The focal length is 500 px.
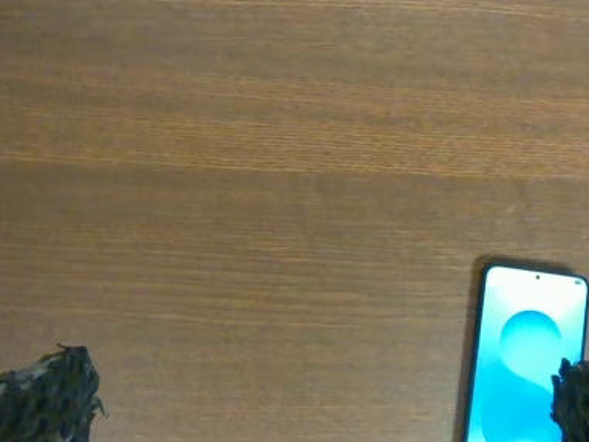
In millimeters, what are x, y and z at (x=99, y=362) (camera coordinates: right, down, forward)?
(-126, 92, 341)

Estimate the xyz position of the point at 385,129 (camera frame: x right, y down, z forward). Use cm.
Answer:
(6.5, -6.6, 35.3)

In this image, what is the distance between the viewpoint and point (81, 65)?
13.99 inches

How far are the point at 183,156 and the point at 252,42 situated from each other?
9.5 cm

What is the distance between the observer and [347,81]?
355mm

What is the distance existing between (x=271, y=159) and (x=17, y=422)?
28.3cm

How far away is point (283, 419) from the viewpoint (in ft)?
1.108

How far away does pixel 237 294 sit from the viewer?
344 mm

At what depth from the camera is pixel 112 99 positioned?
1.160 feet

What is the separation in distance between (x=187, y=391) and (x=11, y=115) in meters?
0.221

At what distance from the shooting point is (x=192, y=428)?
33.7cm

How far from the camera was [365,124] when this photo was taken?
0.353 metres

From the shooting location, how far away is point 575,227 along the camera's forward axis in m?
0.348

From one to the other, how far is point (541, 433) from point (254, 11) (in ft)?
1.163

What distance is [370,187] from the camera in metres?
0.350

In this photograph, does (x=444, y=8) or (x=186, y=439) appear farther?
(x=444, y=8)

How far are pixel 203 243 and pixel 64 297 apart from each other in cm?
9.6

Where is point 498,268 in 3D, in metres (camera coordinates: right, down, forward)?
(0.141, 0.033, 0.337)

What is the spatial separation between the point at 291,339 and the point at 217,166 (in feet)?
0.421

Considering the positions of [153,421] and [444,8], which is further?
[444,8]
